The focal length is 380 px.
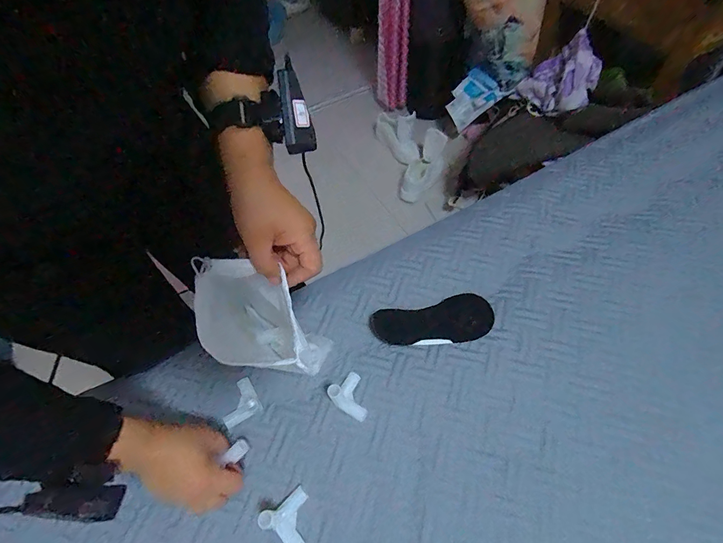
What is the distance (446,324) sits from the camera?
23.86 inches

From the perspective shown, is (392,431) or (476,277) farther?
(476,277)

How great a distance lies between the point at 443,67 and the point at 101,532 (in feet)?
5.666

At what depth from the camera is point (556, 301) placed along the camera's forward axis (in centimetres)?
61.9

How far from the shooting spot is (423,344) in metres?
0.593

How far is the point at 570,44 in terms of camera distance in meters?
1.141

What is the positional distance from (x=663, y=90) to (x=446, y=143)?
69.0 cm

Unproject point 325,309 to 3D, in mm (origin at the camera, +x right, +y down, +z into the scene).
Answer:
(-60, 64, 629)

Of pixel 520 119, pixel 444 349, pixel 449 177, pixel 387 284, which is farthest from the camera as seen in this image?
pixel 449 177

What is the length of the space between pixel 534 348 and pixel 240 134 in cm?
50.8

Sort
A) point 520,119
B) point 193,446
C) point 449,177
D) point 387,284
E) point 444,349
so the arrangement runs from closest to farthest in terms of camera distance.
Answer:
point 193,446, point 444,349, point 387,284, point 520,119, point 449,177

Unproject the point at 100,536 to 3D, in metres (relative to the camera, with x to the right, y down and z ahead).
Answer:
(-0.326, 0.332, 0.472)

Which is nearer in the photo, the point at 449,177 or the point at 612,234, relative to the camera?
the point at 612,234

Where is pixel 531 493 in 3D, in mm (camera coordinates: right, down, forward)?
(217, 283, 468)

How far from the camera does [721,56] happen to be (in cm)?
97.5

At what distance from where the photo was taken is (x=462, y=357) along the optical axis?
578mm

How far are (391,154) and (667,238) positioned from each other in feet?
3.646

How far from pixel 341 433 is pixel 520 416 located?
0.843 feet

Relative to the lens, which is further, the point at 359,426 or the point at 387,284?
the point at 387,284

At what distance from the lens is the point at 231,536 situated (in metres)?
0.468

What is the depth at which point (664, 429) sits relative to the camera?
0.500 metres

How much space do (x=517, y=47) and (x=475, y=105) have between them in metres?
0.233

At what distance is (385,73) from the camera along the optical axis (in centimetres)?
165.7
